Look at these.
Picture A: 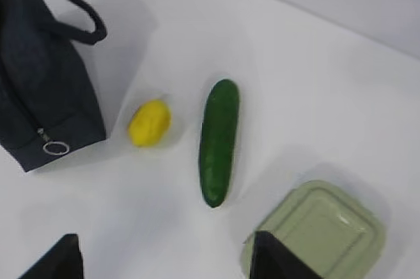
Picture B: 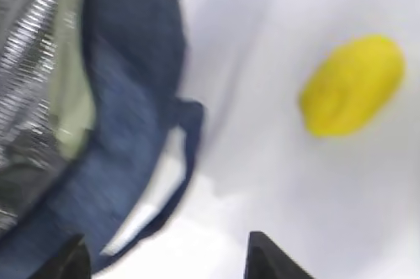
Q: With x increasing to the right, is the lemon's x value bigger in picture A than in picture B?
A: no
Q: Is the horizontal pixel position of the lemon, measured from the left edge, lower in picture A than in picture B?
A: yes
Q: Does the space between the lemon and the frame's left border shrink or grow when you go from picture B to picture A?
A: shrink
